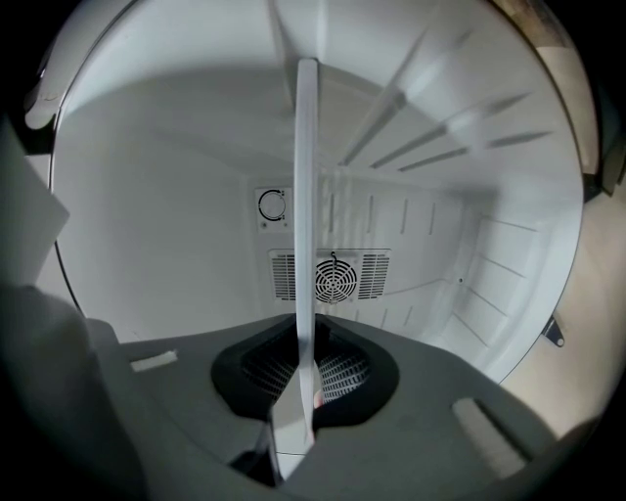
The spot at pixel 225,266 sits 23.5 centimeters from the camera.
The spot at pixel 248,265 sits 24.2 centimeters from the camera.
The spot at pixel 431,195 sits 20.3 centimeters from the camera.
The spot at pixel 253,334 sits 6.8 centimeters from the camera.
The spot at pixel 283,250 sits 23.7 centimeters from the camera.
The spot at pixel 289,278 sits 25.2 centimeters from the camera.
